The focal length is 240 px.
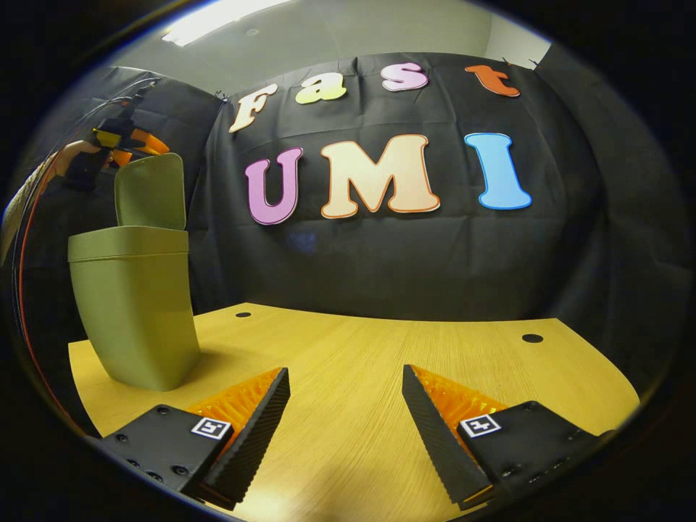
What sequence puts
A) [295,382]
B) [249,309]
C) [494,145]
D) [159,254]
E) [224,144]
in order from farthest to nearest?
[224,144] > [249,309] > [494,145] > [295,382] > [159,254]

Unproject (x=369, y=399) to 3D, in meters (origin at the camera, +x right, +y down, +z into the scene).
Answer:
(0.032, 0.226, 0.276)

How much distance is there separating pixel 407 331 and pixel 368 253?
279mm

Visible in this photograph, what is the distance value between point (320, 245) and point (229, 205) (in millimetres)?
534

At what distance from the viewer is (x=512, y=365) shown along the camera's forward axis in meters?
0.299

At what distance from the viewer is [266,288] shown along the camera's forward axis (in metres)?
0.864

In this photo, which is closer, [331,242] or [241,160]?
[331,242]

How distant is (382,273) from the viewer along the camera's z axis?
0.669 meters

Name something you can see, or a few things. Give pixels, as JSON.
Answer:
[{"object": "green bin", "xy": [133, 305]}]

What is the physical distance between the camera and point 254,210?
849mm

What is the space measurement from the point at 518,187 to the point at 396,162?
374mm

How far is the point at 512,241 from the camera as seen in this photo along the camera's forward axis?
19.88 inches

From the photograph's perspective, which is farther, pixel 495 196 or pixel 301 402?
pixel 495 196

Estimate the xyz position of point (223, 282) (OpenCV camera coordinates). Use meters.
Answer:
(-0.597, 0.113, 0.987)

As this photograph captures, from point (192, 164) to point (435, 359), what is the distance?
4.331ft

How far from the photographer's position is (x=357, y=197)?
0.674m

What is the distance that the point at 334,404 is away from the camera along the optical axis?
264 mm

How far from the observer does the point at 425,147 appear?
579 millimetres
